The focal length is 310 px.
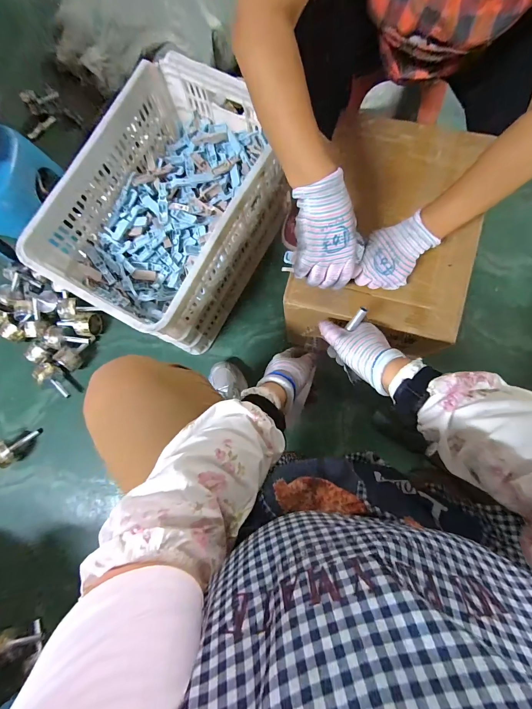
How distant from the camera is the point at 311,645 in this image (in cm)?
15.0

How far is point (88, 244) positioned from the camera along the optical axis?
752mm

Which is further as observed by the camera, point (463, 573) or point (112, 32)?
point (112, 32)

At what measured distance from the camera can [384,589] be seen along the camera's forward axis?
16.5cm

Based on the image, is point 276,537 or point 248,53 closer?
point 276,537

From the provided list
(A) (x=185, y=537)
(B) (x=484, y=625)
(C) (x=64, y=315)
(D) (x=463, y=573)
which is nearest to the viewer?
(B) (x=484, y=625)

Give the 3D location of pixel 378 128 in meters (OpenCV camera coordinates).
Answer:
(0.208, -0.420, 0.570)

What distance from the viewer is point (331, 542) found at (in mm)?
209

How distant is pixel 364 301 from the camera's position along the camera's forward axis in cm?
51.5

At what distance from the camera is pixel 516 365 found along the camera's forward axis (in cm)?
84.9

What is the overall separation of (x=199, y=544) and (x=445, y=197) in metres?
0.56

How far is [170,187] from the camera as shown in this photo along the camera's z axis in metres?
0.76

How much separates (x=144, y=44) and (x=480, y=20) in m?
0.86

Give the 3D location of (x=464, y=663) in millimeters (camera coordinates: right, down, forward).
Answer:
(90, 140, 139)

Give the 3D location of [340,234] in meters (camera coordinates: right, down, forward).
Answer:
(0.101, -0.163, 0.415)

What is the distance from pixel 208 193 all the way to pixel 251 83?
39.6 centimetres

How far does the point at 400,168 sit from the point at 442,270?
0.20 metres

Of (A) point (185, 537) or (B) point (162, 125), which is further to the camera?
(B) point (162, 125)

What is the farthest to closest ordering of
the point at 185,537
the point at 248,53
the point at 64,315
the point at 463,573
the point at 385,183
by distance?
the point at 64,315 > the point at 385,183 > the point at 248,53 > the point at 185,537 > the point at 463,573

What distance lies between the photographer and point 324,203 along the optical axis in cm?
39.7

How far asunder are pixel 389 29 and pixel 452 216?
11.92 inches

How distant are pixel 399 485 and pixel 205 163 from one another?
0.82m

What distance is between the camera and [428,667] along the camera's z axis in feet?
0.46
